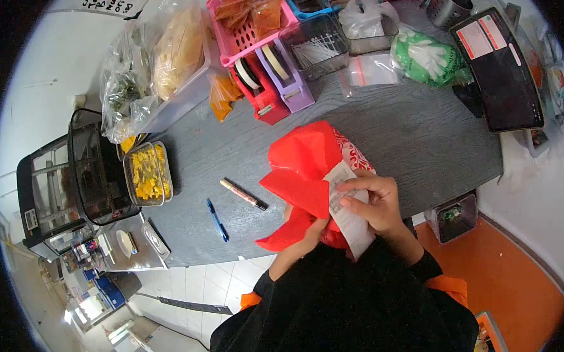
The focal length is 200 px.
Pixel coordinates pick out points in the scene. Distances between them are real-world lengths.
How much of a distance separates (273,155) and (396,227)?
0.22m

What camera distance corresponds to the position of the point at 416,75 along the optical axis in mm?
305

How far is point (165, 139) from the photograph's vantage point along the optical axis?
1.900 ft

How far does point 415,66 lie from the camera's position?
29.6cm

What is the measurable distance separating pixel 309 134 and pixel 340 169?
8.5cm

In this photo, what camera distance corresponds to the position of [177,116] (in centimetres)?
51.8

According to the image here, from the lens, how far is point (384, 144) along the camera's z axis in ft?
1.19

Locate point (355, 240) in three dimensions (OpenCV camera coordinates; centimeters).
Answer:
(9.5, 8.3, 22.8)

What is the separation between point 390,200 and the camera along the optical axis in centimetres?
20.8

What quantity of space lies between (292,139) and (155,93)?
1.071 feet

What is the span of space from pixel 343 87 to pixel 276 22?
8.89 inches

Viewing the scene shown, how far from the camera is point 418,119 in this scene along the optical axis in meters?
0.33

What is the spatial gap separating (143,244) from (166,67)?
86.9cm

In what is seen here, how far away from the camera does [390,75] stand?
1.073ft

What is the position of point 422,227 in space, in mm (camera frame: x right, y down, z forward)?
(889, 323, 974)

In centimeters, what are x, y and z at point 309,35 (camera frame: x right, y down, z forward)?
(6.0, -33.2, 36.6)

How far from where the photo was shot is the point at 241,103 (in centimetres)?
46.2
